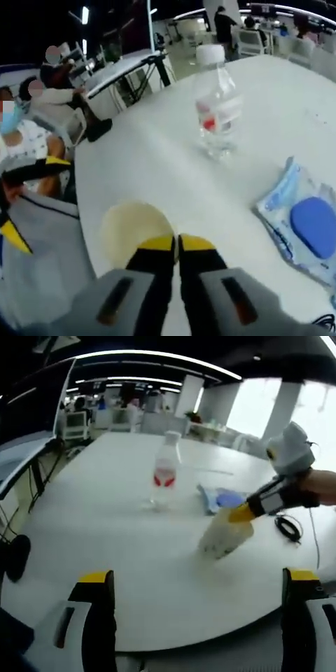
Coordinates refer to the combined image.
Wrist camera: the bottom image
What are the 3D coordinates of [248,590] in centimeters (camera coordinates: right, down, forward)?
(13.8, 15.7, 20.5)

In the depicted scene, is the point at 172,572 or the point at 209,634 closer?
the point at 209,634

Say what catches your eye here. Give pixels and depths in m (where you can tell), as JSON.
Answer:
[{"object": "white table", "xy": [130, 567], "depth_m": 0.226}, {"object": "pale translucent plastic cup", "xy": [224, 537], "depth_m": 0.208}, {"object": "wipes packet", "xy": [218, 498], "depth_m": 0.421}, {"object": "clear water bottle", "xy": [165, 472]}, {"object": "black cable", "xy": [290, 526]}]

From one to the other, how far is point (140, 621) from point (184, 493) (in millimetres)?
354

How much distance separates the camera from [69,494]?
349 mm

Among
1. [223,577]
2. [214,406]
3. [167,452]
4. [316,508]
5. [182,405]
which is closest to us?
[223,577]

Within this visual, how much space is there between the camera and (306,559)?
262 millimetres

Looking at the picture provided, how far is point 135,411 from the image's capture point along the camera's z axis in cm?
210.6

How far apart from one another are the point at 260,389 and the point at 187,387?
2.872m

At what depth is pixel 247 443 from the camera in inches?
103.03

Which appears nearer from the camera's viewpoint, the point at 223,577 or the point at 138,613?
the point at 138,613

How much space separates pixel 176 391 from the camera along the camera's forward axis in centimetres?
446.8

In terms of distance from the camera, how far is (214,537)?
8.81 inches

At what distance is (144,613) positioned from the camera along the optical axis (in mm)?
166

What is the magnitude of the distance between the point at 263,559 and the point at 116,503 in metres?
0.373

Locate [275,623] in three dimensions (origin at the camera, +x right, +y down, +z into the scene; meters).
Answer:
(0.174, 0.212, 0.141)

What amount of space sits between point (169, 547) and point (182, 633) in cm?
15.7

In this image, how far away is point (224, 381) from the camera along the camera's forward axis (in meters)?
3.603
